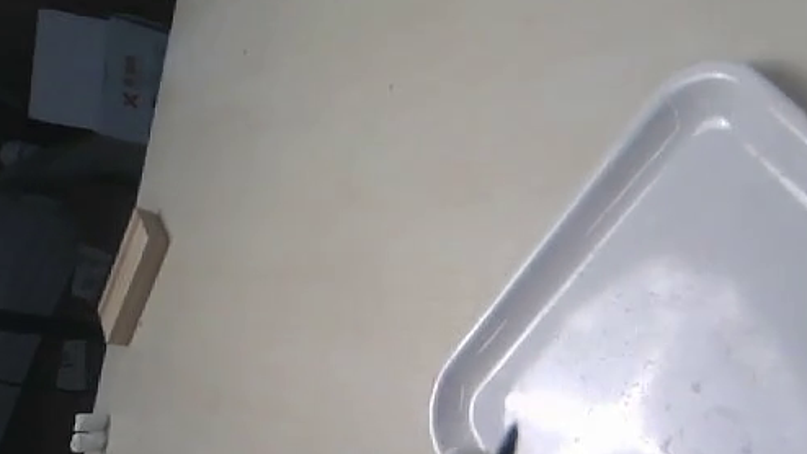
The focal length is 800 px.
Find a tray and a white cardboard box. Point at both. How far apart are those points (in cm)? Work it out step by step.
Tray: at (732, 356), depth ≈ 25.0 cm
White cardboard box: at (97, 66), depth ≈ 146.8 cm
Offset in the image plane ≈ 89.3 cm
Depth offset = 146.8 - 25.0 = 121.8 cm
Straight-line distance = √(offset in the image plane² + depth offset²) = √(89.3² + 121.8²) = 151.0 cm
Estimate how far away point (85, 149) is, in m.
1.656
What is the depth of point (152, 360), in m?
0.688
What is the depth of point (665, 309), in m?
0.272
